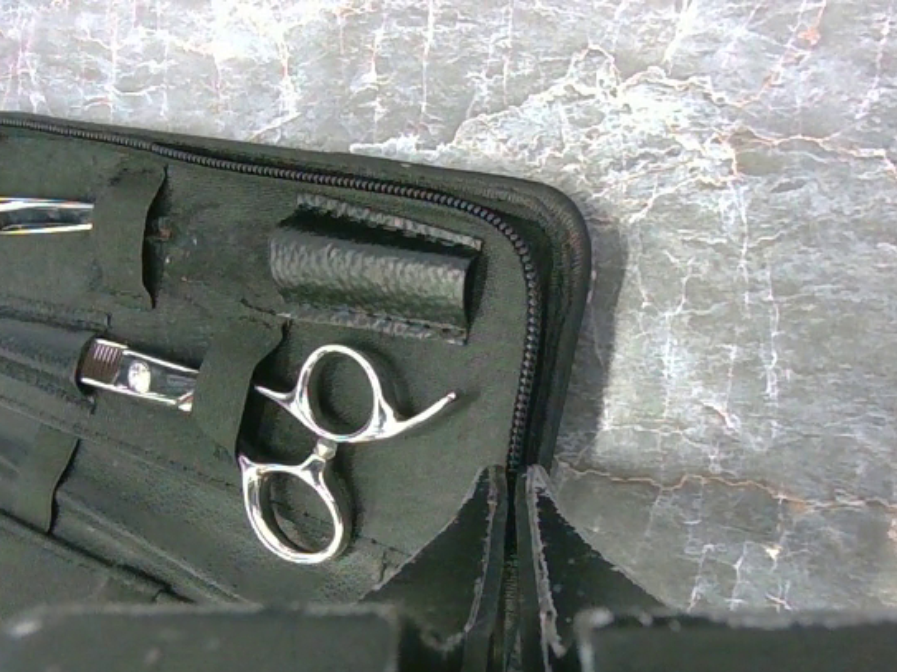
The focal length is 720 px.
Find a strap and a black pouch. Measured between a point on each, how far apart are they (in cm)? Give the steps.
Strap: at (128, 198), depth ≈ 19.5 cm
Black pouch: at (258, 255), depth ≈ 18.0 cm
Gap across the image ≈ 4.5 cm
Depth gap = 19.5 − 18.0 = 1.5 cm
Straight-line distance = √(gap across the image² + depth gap²) = √(4.5² + 1.5²) = 4.7 cm
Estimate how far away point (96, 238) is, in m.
0.200
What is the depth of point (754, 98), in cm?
14.5
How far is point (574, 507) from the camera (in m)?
0.160
